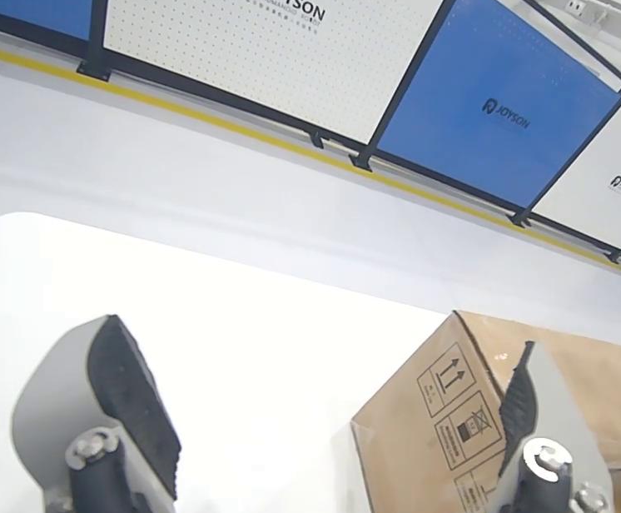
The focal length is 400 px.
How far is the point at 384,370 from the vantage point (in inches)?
16.99

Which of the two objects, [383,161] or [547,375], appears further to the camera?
[383,161]

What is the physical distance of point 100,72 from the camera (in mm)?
2061

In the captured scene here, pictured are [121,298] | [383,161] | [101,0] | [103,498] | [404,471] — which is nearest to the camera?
[103,498]

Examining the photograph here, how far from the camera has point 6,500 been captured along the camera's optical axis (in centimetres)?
21.8

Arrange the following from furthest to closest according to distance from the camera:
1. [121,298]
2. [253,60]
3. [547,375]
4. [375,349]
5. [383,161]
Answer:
[383,161], [253,60], [375,349], [121,298], [547,375]

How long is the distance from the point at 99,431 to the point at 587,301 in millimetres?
3160

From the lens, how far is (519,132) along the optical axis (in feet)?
8.981

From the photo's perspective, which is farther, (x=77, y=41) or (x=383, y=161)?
(x=383, y=161)

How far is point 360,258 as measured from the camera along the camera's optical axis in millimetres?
1804

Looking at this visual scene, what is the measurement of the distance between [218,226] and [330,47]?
1225mm

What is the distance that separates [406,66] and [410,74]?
0.056 meters

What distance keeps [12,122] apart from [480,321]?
72.06 inches

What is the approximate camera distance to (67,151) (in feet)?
5.036

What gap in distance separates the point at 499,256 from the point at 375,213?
0.915 metres

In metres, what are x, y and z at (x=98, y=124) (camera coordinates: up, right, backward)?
(0.541, -0.875, -1.753)

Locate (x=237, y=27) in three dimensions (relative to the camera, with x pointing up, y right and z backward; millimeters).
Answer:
(1077, -346, -2065)

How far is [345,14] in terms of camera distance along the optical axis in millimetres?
2113

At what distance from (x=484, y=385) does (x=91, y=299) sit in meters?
0.326

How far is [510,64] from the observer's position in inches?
95.82

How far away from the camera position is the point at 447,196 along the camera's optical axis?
2908mm

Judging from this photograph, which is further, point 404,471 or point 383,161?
point 383,161

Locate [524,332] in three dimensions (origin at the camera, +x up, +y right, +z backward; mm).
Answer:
(-55, 157, -278)
